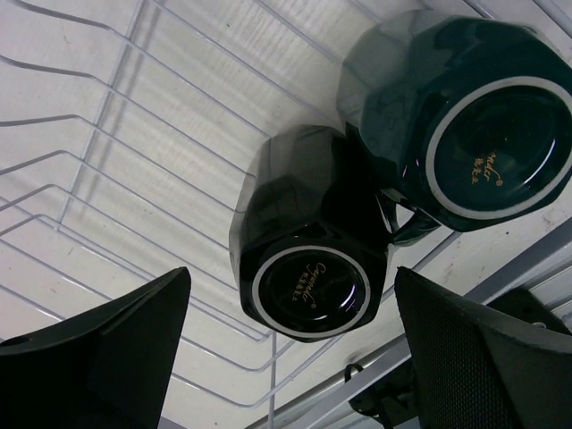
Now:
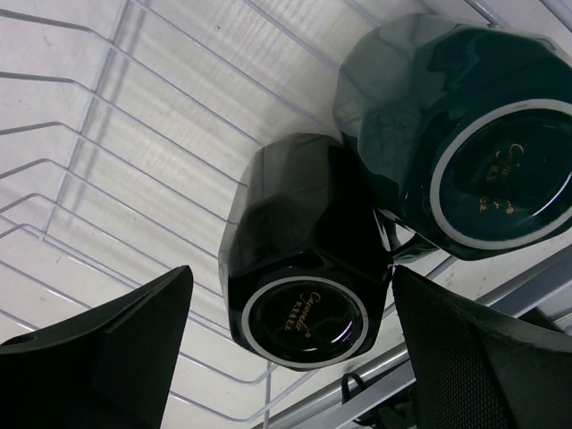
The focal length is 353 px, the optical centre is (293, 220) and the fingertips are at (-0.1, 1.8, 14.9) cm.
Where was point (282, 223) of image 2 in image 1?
[289, 200]
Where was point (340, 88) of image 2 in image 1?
[342, 81]
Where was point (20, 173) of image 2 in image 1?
[36, 165]
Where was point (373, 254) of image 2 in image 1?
[374, 229]
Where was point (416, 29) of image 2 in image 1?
[415, 21]
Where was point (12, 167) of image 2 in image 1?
[28, 158]
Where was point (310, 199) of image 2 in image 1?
[315, 181]
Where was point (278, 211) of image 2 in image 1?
[284, 190]
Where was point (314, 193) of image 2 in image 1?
[318, 176]
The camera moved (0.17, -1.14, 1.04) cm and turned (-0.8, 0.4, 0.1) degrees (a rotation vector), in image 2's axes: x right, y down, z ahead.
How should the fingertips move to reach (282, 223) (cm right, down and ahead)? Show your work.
Same point in image 1: (289, 200)
Lens distortion: small
With the camera's turn undone = (289, 200) rotated by (0.8, -0.4, -0.1) degrees = (286, 195)
Disparity in y = 195 - 223 = -28 px
Pixels from centre = 195 - 220 = -25 px
Depth = (focal length * move down - pixels from centre * move ahead) / disparity = (353 * (-1.14) - (-25) * 1.04) / (-28) = (-402.42 - (-26)) / (-28) = -376.42 / (-28) = 13.4 cm
Right of the camera = (x - centre x) * depth / focal length = (282 - 293) * 13.4 / 353 = -0.4 cm
Down from the camera = (y - centre y) * depth / focal length = (223 - 220) * 13.4 / 353 = 0.1 cm
Offset = (right, down, depth) - fingertips = (-0.4, 0.1, 13.4) - (-0.1, 1.8, 14.9) = (-0.3, -1.7, -1.5) cm
Is that point where the fingertips would close? no
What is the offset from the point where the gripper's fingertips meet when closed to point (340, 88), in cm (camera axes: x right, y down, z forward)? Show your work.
Same point in image 1: (342, 81)
Lens distortion: small
With the camera's turn undone = (342, 81) rotated by (0.8, -0.4, -0.1) degrees = (340, 75)
Disparity in y = 75 - 88 = -13 px
Pixels from centre = 75 - 220 = -145 px
Depth = (focal length * move down - pixels from centre * move ahead) / disparity = (353 * (-1.14) - (-145) * 1.04) / (-13) = (-402.42 - (-150.8)) / (-13) = -251.62 / (-13) = 19.4 cm
Right of the camera = (x - centre x) * depth / focal length = (340 - 293) * 19.4 / 353 = 2.6 cm
Down from the camera = (y - centre y) * depth / focal length = (88 - 220) * 19.4 / 353 = -7.3 cm
Offset = (right, down, depth) - fingertips = (2.6, -7.3, 19.4) - (-0.1, 1.8, 14.9) = (2.7, -9.1, 4.5) cm
Is that point where the fingertips would close? no
